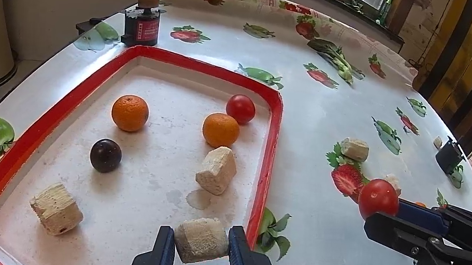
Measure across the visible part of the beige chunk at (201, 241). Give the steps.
Physical size: about 2.1 cm
Endpoints: (197, 218), (205, 261)
Size in the image = sqrt((205 - 197)^2 + (261 - 218)^2) = 44 px
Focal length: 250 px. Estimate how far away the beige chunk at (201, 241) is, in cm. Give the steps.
Depth = focal length * physical size / size in the image = 250 * 2.1 / 44 = 11.9 cm
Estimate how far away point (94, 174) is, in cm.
19.9
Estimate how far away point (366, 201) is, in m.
0.13
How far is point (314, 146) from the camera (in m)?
0.28
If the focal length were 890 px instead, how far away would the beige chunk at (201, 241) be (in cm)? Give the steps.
Depth = focal length * physical size / size in the image = 890 * 2.1 / 44 = 42.5 cm
